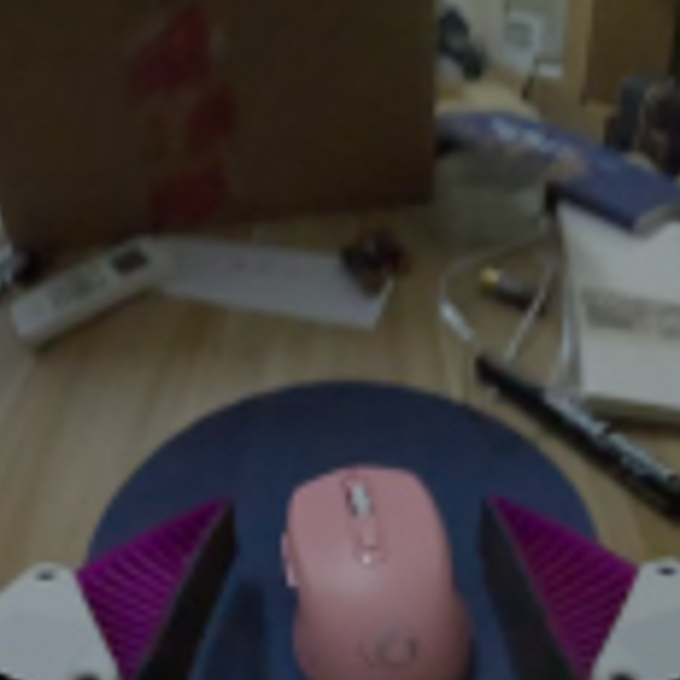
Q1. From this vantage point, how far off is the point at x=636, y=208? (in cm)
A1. Around 38.7 cm.

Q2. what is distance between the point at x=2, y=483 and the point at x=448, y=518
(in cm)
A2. Around 24.0 cm.

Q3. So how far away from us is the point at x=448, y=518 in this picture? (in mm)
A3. Around 216 mm.

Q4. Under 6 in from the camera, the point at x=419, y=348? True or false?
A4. False.

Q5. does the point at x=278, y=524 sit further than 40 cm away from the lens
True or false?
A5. False.

